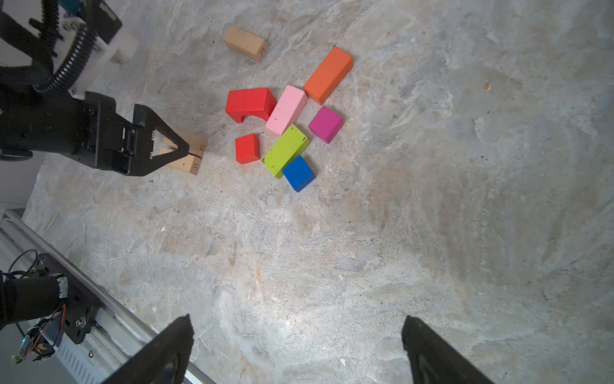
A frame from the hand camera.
Query: does the gripper need to shift left to line up with the magenta cube @ column 327, row 123
Result: no
Query: Give the two-axis move, ignoring depth, that centers the gripper on the red block @ column 248, row 101. Use meters. Round it.
Result: left 0.06 and up 0.08
Query: If the gripper moves 0.4 m in the direction it points, is it still short of the red block @ column 248, row 101, or not?
Result: no
Query: What is the blue cube @ column 297, row 171's position relative to the fingertips, in the tool frame? Use meters. Round it.
Result: right 0.00, up 0.01 and forward 0.19
Query: As viewed from the wrist camera, by how much is the magenta cube @ column 327, row 123 above or below the gripper's line? Use meters. Round it.
Result: up 0.05
Query: Is the magenta cube @ column 327, row 123 still farther away than 0.4 m along the line the tool tip is pointing?
Result: no
